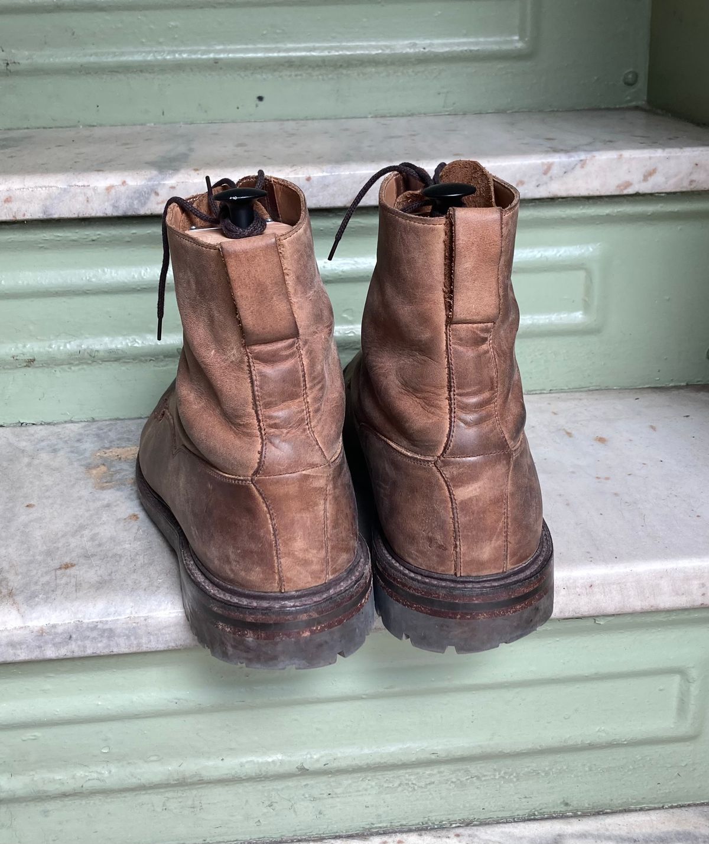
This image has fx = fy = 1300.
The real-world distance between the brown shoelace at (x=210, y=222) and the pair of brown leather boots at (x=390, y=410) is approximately 120 millimeters.
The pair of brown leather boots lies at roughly 608 millimeters from the camera.
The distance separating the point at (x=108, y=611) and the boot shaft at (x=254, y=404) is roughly 131 millimeters.
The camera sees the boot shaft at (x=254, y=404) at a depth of 566 millimeters.
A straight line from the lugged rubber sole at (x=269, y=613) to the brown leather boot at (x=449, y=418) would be 118 millimeters long.
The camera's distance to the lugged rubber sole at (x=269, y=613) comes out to 576 millimeters.
